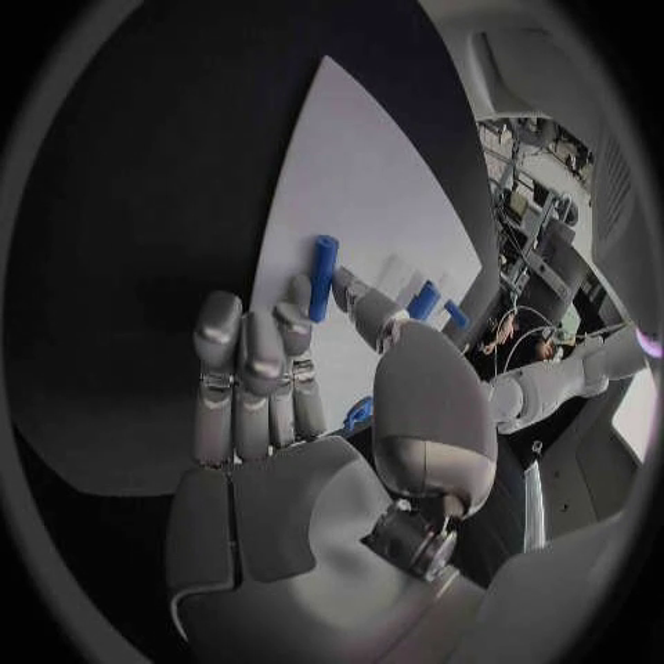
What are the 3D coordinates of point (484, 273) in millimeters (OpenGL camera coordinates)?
(361, 106, -328)

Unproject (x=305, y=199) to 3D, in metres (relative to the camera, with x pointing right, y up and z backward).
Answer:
(-0.013, 0.060, -0.097)

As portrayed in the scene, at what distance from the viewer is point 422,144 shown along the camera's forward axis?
0.330ft

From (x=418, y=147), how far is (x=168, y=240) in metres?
0.17

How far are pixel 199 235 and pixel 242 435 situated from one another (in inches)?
3.47

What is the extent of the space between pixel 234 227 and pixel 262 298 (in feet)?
0.14

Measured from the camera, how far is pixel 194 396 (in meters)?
0.15

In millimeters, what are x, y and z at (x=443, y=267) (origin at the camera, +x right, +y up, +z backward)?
(151, 66, -210)

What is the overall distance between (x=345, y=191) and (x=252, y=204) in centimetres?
5.6

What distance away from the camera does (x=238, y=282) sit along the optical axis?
4.38 inches

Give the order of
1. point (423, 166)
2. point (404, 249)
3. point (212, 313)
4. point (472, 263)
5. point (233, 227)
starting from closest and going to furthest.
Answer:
point (212, 313) → point (233, 227) → point (423, 166) → point (404, 249) → point (472, 263)

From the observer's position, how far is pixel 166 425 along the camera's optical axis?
0.485 feet

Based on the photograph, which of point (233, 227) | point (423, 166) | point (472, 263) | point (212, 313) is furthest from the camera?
point (472, 263)

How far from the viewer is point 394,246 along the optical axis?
0.15 meters

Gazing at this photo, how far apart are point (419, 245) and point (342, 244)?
9.0 centimetres

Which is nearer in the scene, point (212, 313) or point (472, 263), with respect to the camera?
point (212, 313)

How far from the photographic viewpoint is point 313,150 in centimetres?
8.1

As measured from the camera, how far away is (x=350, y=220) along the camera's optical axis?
0.388 ft

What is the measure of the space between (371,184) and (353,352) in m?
0.15

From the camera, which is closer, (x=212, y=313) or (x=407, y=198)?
(x=212, y=313)

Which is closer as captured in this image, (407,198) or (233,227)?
(233,227)

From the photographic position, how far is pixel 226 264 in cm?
10.1

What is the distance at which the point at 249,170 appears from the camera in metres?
0.08
